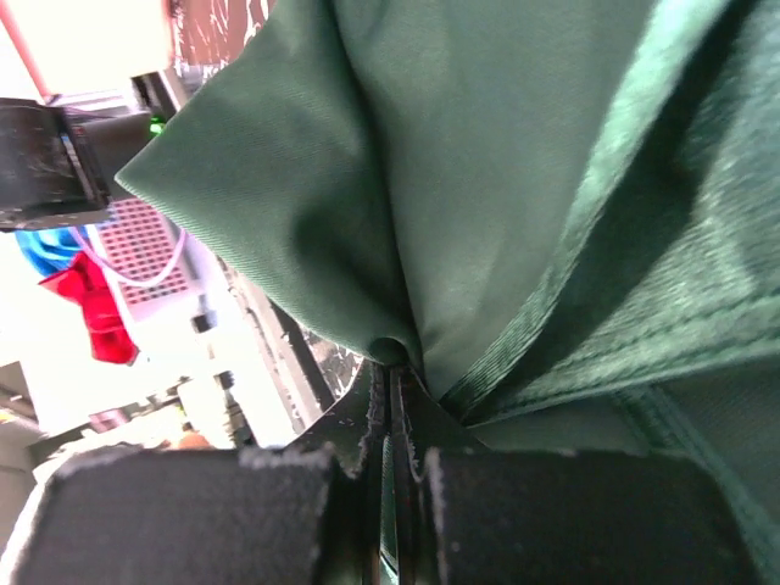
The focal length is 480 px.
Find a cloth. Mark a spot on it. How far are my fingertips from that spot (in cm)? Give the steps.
Where the fingertips would meet: pixel (389, 360), depth: about 14.9 cm
Cloth: pixel (79, 283), depth: about 66.4 cm
Forward = object depth - fingertip depth = 66.4 - 14.9 = 51.5 cm
Right of the fingertips: about -44.1 cm
Down from the fingertips: about -4.0 cm
Distance = sqrt(forward^2 + right^2 + down^2) = sqrt(51.5^2 + (-44.1)^2 + (-4.0)^2) = 67.9 cm
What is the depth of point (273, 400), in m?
0.467
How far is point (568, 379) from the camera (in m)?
0.095
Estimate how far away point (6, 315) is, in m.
0.964
